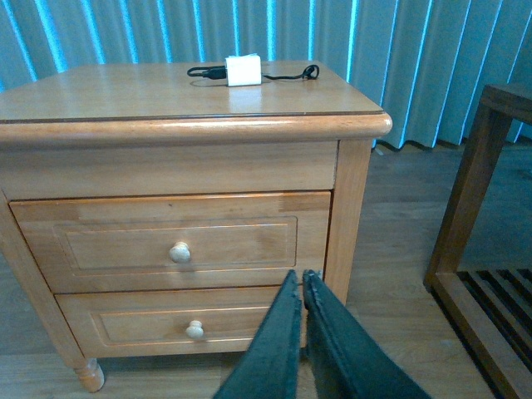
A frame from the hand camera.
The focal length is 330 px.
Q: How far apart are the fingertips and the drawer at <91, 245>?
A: I'd put it at 0.383 meters.
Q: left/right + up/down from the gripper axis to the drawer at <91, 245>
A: It's 0.226 meters to the left and 0.180 meters down in the gripper's frame.
